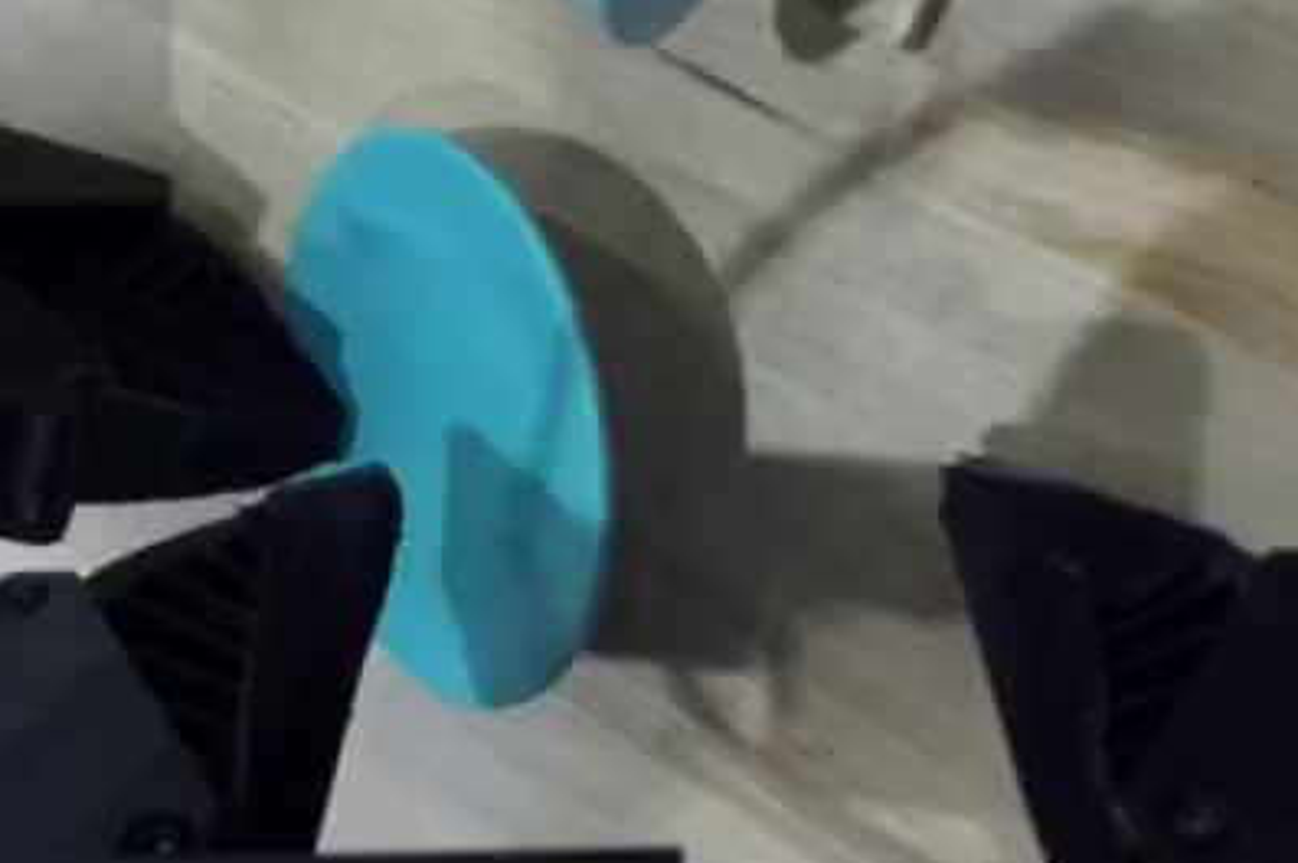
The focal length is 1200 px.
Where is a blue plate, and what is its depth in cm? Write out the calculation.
Pixel: (436, 315)
Opposite edges: (386, 133), (539, 691)
Size in the image = sqrt((539 - 386)**2 + (691 - 133)**2) = 579 px
Actual size ~ 10.9 cm
Depth = focal length * actual size / size in the image = 1200 * 10.9 / 579 = 22.6 cm
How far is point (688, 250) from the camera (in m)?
0.240
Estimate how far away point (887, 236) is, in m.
0.226
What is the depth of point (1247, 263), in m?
0.206
